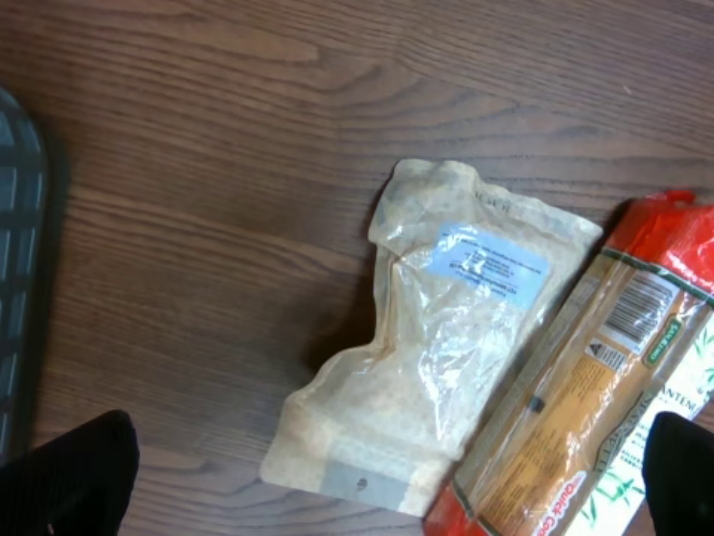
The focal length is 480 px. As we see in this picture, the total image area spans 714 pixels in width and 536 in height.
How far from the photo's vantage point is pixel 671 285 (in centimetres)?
25.6

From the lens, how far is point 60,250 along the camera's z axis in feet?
1.06

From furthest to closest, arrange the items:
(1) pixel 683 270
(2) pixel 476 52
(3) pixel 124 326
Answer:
(3) pixel 124 326 → (2) pixel 476 52 → (1) pixel 683 270

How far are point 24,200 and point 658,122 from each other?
0.38 m

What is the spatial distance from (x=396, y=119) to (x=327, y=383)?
169 millimetres

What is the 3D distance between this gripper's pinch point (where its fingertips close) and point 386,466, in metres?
0.23

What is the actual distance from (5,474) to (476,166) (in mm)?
289

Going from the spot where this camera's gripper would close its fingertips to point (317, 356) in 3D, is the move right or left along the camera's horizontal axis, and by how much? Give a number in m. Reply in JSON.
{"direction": "left", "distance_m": 0.030}

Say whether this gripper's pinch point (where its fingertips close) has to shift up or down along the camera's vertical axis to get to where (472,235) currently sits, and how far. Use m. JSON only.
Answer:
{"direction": "up", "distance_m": 0.053}

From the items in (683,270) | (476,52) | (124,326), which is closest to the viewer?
(683,270)

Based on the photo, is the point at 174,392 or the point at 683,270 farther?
the point at 174,392

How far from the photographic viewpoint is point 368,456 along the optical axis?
0.975 ft

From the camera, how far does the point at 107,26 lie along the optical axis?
1.008 feet

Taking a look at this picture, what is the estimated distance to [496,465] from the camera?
0.956 feet

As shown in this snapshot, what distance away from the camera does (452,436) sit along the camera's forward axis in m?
0.30

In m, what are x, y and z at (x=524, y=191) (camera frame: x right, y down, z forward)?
(0.110, -0.050, 0.312)

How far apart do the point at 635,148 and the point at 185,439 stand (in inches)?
14.22

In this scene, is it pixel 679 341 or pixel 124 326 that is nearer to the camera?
pixel 679 341

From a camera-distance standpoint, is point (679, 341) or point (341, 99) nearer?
point (679, 341)

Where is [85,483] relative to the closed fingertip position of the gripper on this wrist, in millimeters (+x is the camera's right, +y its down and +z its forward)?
(-49, 2, -13)

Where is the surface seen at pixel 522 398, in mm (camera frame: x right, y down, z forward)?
(104, 81, 296)

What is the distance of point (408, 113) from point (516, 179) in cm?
8.3

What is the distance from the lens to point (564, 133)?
30.8 centimetres

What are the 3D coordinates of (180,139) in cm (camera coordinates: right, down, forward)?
(-11.2, -8.2, 31.4)

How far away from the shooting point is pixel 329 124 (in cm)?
31.1

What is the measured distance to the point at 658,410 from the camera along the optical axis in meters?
0.29

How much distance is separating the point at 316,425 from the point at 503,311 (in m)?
0.13
